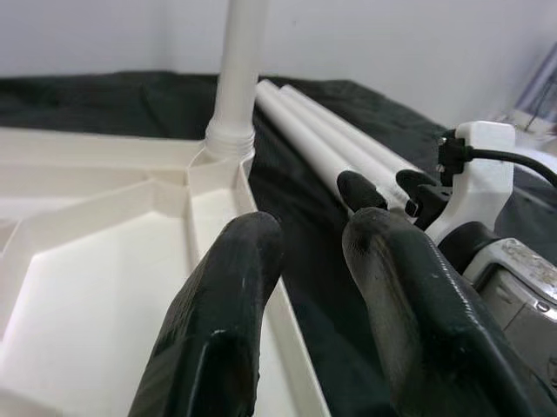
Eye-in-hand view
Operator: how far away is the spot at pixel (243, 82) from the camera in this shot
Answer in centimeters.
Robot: 34.5 centimeters
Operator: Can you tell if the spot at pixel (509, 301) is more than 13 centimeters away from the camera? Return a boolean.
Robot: true
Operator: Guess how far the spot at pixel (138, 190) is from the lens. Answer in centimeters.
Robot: 31.0 centimeters
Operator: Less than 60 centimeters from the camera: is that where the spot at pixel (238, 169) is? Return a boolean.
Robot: true
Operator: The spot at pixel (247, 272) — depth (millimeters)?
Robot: 68 millimeters
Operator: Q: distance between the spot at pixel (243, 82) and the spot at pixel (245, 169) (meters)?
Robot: 0.091 meters
